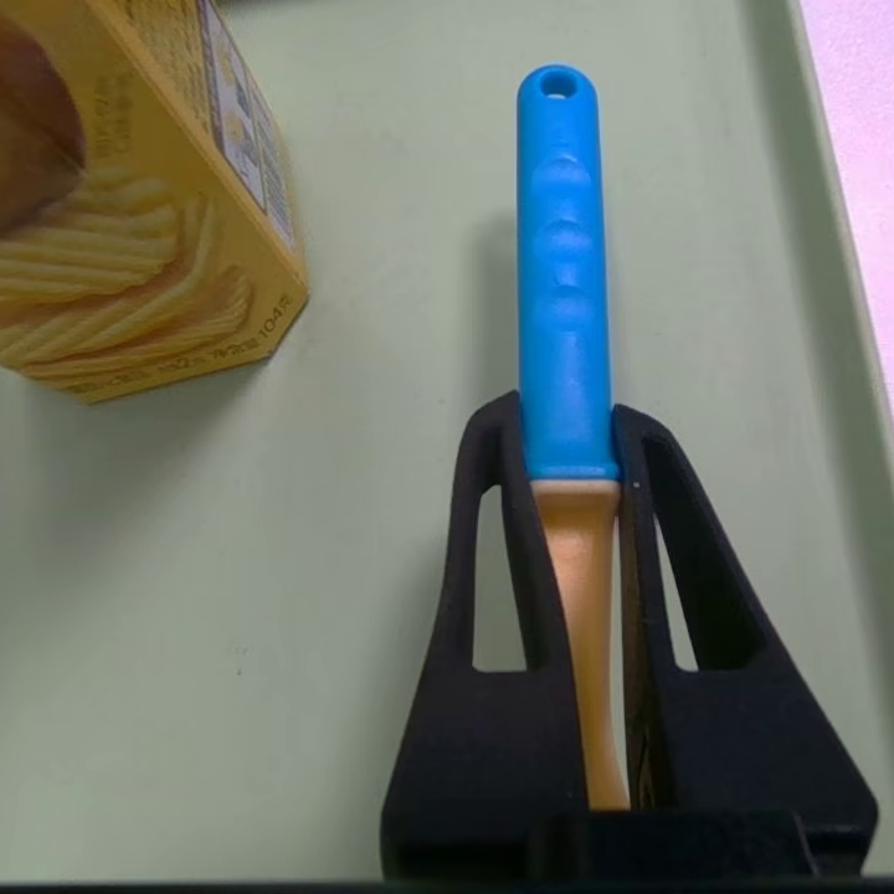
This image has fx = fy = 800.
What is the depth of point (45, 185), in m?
0.094
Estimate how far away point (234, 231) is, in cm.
12.8
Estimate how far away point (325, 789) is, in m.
0.146
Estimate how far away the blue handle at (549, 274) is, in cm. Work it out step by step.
True size ≈ 1.6 cm
Opposite edges: (518, 276), (605, 271)
Size in pixels = √((605 - 518)² + (276 - 271)²) = 87 px
Distance = focal length × true size / size in pixels = 800 × 1.6 / 87 = 14.7 cm
